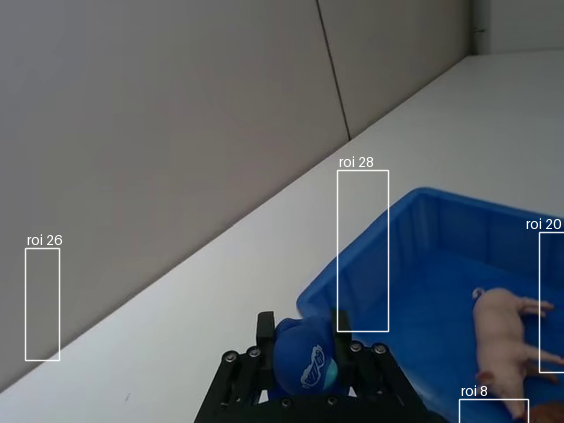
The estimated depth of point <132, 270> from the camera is 45 cm.
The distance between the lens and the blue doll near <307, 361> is 15 cm.
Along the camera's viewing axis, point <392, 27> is 63 cm out.
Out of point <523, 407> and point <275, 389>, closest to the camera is point <275, 389>.
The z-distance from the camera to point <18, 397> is 37 cm.
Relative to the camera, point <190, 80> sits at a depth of 44 cm.
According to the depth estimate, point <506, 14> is 70 cm from the camera.
